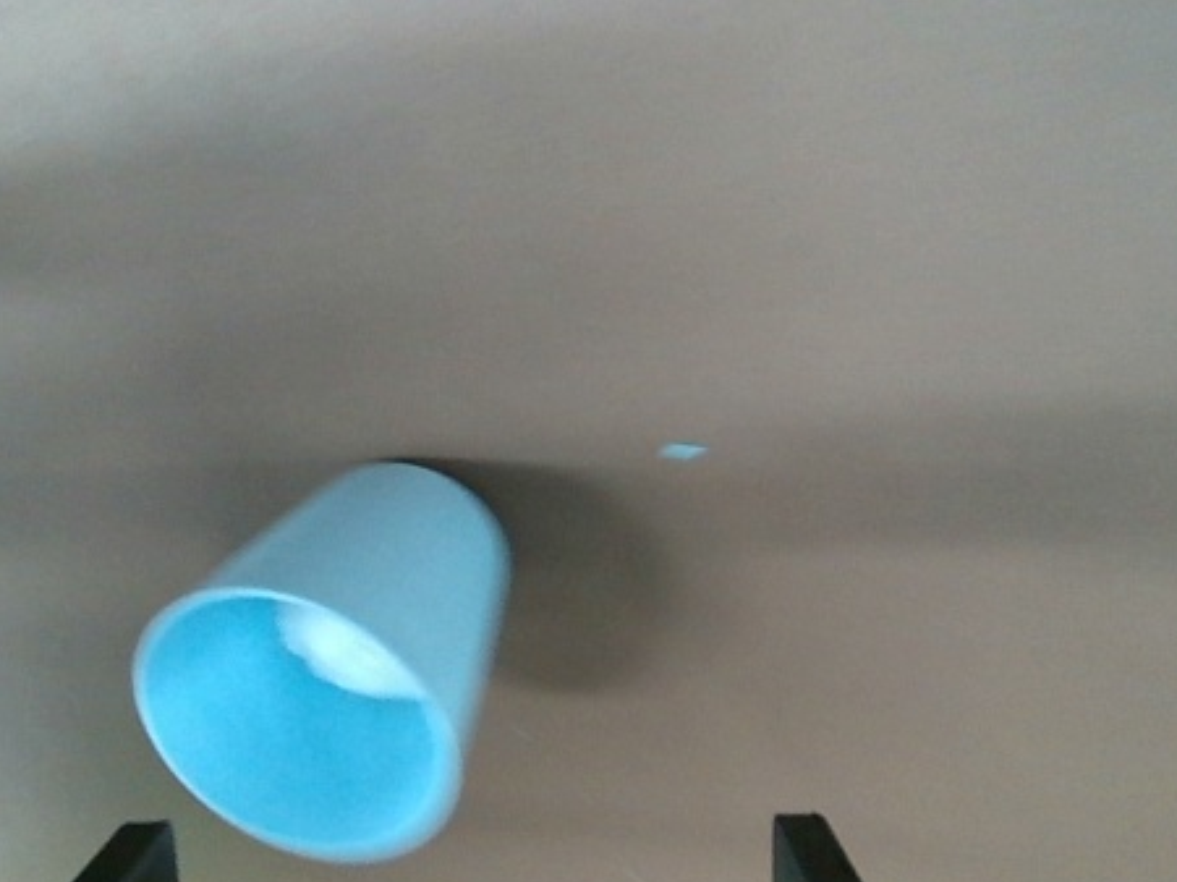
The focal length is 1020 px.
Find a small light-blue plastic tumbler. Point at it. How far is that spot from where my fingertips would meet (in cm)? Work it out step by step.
Where the fingertips would meet: at (481, 830), depth ≈ 16.4 cm
Small light-blue plastic tumbler: at (312, 681), depth ≈ 26.6 cm
Forward = object depth - fingertip depth = 26.6 - 16.4 = 10.2 cm
Right of the fingertips ≈ -5.1 cm
Down from the fingertips ≈ -0.2 cm
Straight-line distance = √(forward² + right² + down²) = √(10.2² + (-5.1)² + (-0.2)²) = 11.4 cm
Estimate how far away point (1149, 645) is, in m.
0.256
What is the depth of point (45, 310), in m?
0.292
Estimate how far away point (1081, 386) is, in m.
0.232
